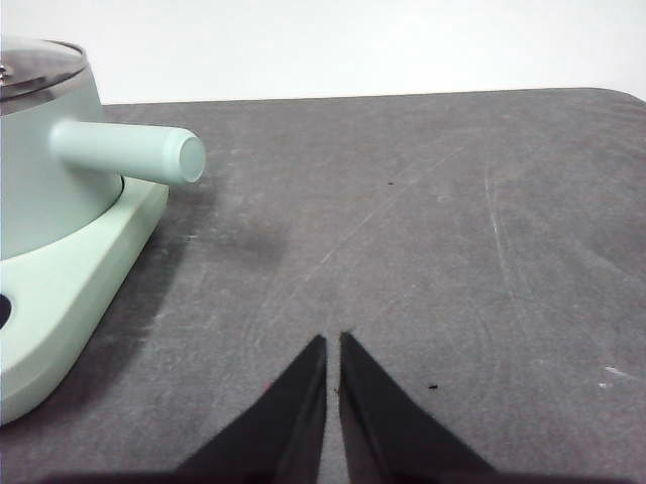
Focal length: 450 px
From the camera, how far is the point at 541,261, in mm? 341 mm.
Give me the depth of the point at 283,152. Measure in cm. 52.2 cm.
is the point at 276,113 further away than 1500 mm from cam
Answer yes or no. No.
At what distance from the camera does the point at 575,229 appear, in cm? 37.5 cm.
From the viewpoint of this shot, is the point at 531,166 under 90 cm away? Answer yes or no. Yes.
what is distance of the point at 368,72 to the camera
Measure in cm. 66.4 cm.
